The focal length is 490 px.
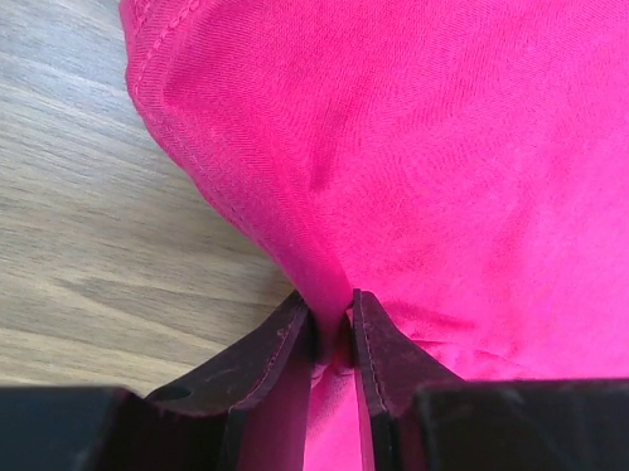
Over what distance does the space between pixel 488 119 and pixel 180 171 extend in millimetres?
93

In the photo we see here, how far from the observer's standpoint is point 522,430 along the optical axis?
0.031 meters

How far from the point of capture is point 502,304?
0.599ft

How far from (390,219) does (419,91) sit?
0.138 feet

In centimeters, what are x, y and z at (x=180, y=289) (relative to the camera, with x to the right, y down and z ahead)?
(-4.4, 1.8, 16.6)

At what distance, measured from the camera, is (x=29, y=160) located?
0.460 ft

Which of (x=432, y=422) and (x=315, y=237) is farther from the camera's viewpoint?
(x=315, y=237)

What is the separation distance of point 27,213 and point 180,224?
0.139 ft

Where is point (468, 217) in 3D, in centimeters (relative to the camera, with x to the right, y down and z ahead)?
(5.2, -0.6, 16.4)

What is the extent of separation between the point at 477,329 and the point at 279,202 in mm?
98

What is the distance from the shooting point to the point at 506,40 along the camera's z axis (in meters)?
0.136

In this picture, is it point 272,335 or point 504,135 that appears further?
point 504,135

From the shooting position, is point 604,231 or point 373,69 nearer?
point 373,69

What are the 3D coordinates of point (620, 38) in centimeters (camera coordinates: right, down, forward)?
(9.1, -5.9, 14.0)

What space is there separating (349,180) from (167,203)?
55 mm

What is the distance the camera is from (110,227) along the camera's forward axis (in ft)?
0.501

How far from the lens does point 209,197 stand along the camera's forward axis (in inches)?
5.67

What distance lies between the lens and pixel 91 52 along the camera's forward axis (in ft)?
0.422

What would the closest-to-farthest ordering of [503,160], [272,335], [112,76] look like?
[272,335], [112,76], [503,160]

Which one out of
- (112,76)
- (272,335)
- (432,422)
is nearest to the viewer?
(432,422)

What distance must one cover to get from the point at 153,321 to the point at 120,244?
3.1 cm

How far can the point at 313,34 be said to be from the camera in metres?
0.130

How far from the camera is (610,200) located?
0.168 meters
